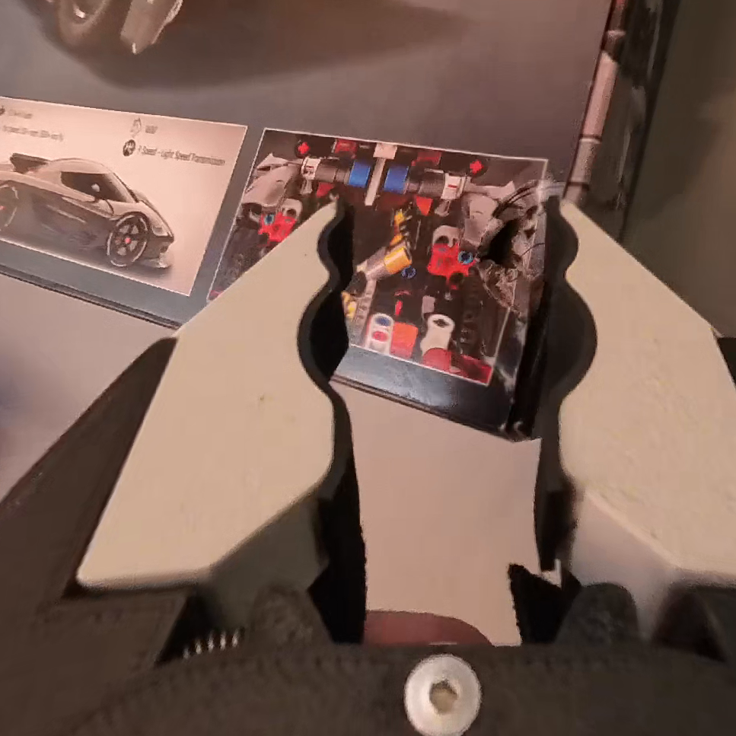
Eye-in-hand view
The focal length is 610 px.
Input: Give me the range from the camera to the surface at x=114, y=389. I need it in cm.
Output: 9.0 cm, roughly.
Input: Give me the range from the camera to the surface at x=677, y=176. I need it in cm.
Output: 19.0 cm, roughly.
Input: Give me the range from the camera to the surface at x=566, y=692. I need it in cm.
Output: 5.2 cm, roughly.
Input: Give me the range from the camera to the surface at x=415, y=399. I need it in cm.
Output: 16.1 cm, roughly.
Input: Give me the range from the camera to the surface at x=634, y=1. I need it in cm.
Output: 13.9 cm, roughly.
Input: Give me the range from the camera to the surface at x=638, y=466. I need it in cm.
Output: 7.1 cm, roughly.
